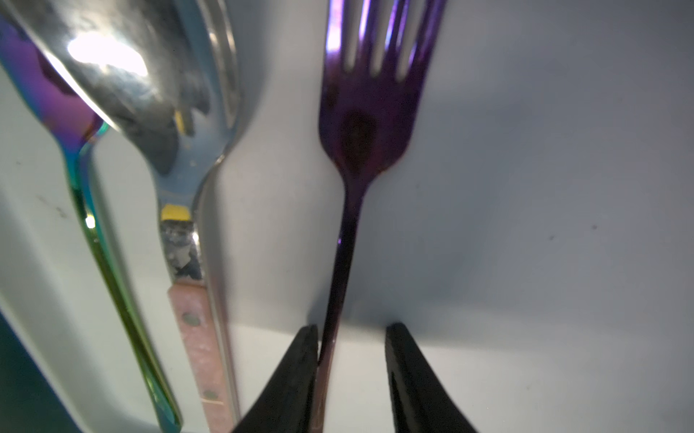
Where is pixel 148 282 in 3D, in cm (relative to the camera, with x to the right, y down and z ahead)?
(-7.3, 2.5, 9.0)

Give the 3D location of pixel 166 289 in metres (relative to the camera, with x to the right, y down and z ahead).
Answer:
(-0.067, 0.027, 0.091)

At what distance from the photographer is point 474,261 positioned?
81mm

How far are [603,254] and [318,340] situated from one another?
0.10 metres

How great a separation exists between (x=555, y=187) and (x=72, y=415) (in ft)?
0.71

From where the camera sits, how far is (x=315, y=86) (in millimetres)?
62

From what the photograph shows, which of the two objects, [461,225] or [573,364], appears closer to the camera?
[461,225]

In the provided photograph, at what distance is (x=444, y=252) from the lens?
0.263 ft

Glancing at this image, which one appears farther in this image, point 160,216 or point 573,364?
point 573,364

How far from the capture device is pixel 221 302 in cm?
9.2

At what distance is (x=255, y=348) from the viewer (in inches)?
4.04

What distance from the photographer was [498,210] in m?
0.07

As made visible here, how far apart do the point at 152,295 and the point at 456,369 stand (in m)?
0.13

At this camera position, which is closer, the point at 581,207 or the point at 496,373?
the point at 581,207

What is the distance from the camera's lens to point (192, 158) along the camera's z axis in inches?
2.53

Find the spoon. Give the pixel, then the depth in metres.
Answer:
(158, 85), 0.055 metres

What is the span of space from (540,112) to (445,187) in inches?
1.11

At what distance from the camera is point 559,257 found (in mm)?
79
